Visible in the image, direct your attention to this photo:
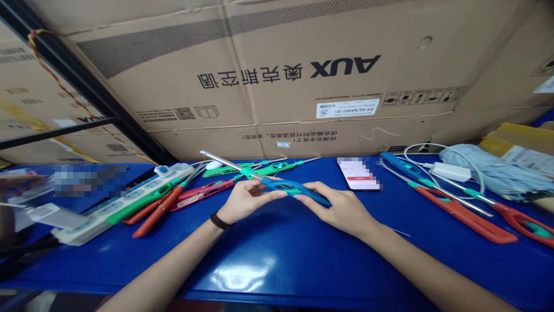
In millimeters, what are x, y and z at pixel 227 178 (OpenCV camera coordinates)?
(-174, 93, 443)

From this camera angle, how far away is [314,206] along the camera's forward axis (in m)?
0.209

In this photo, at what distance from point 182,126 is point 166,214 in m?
0.314

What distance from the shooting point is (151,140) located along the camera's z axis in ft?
1.576

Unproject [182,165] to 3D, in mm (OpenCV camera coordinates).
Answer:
(-324, 43, 456)

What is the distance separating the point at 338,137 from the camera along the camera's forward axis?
1.376ft

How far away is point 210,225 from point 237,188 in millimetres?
79

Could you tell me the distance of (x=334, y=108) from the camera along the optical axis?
13.74 inches

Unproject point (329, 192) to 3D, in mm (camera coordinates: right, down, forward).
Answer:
(71, 71, 204)

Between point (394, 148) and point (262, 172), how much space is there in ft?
1.435

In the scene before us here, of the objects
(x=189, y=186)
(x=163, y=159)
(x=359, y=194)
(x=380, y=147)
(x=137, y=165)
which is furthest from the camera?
(x=137, y=165)

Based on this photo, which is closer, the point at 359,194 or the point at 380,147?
the point at 359,194

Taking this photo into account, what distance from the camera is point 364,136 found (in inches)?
16.36

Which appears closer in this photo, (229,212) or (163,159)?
(229,212)

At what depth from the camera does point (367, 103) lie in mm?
334

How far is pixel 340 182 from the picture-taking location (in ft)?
1.185

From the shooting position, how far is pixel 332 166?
1.401 feet

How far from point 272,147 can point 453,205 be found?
1.488 ft

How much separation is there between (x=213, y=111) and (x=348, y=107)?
0.351 meters

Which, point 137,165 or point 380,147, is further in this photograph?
point 137,165

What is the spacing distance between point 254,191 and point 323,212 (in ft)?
0.427

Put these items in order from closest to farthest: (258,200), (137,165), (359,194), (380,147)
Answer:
(258,200) < (359,194) < (380,147) < (137,165)

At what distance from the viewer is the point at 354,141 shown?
0.433 metres
